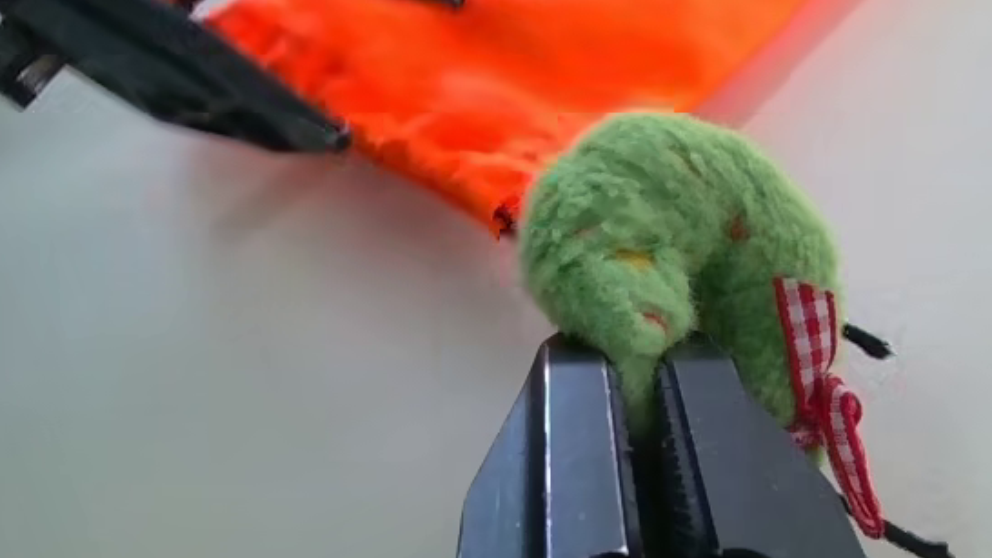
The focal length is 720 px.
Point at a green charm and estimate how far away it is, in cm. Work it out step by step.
Location: (678, 251)
Opposite edges: (585, 135), (797, 419)
Span in pixels = √((797 - 585)² + (419 - 135)²) = 354 px
True span ≈ 4.6 cm
Distance from the camera = focal length × true span / span in pixels = 720 × 4.6 / 354 = 9.4 cm
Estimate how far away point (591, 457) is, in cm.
6.5
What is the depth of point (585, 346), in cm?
8.3
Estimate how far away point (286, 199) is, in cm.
19.7
